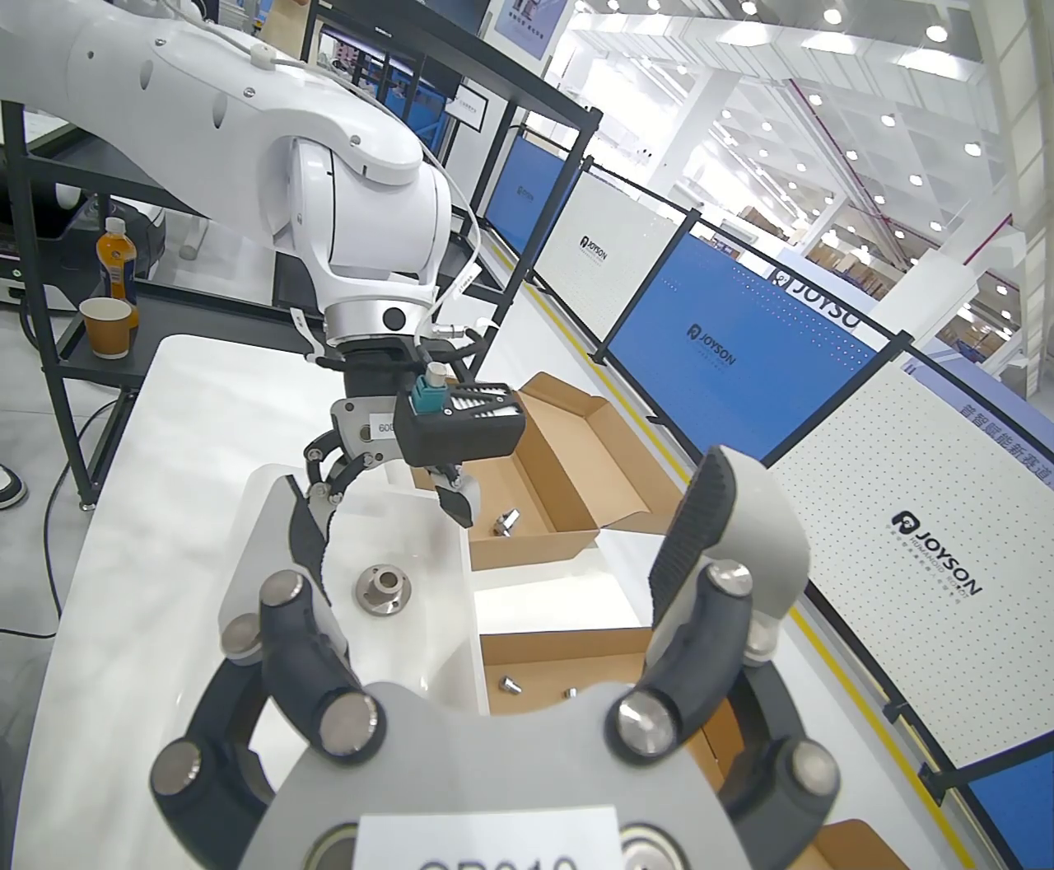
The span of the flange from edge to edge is 2.1 inches.
